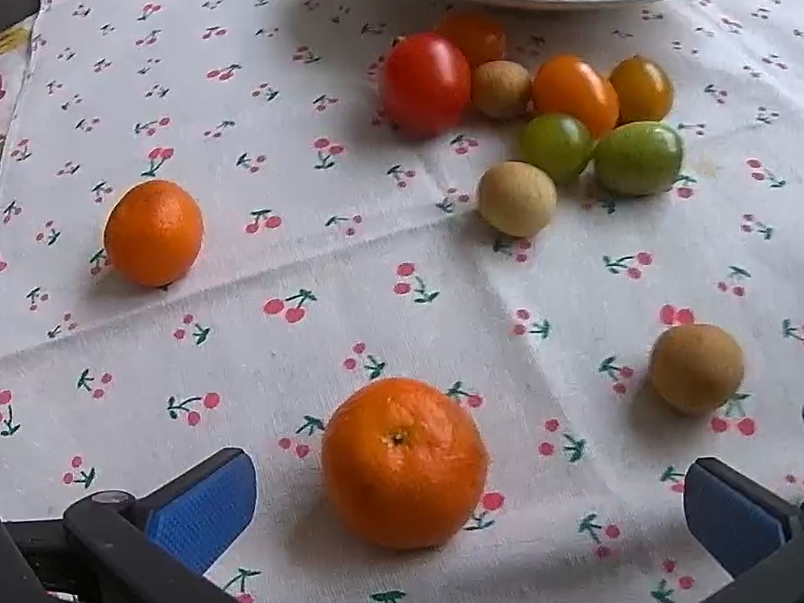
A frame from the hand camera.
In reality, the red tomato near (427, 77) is 3.6 centimeters wide.
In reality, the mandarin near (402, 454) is 4.1 centimeters wide.
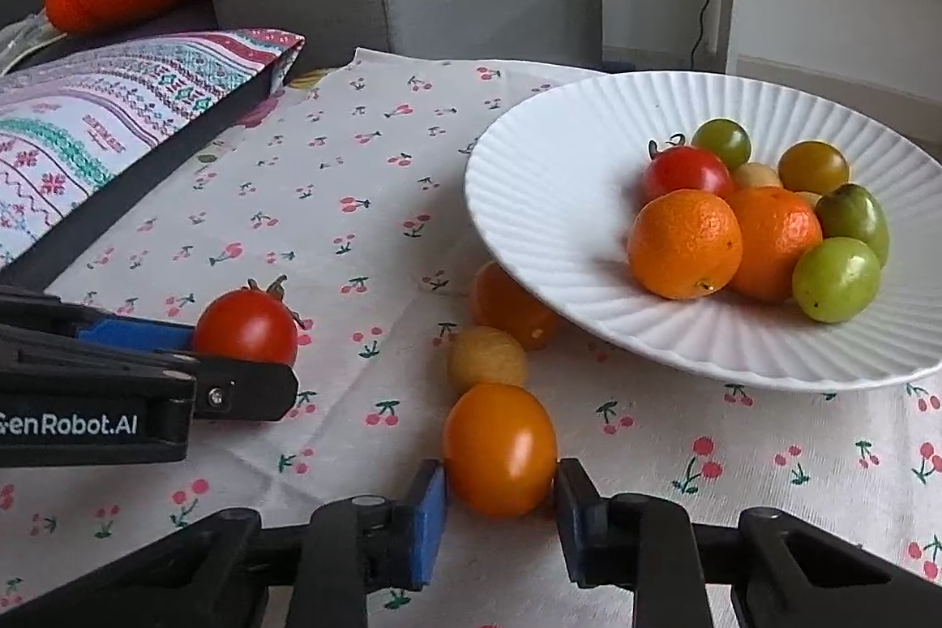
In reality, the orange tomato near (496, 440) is 2.9 centimeters wide.
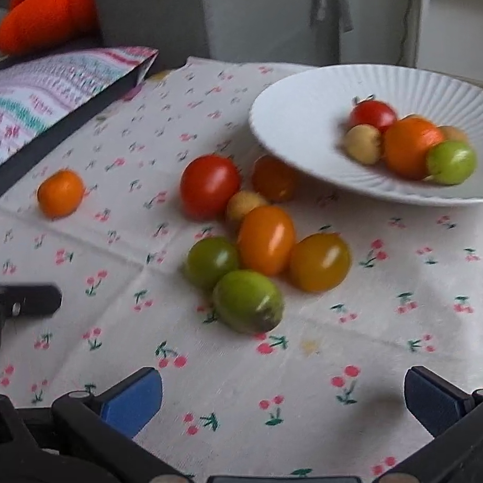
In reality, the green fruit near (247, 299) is 3.4 centimeters wide.
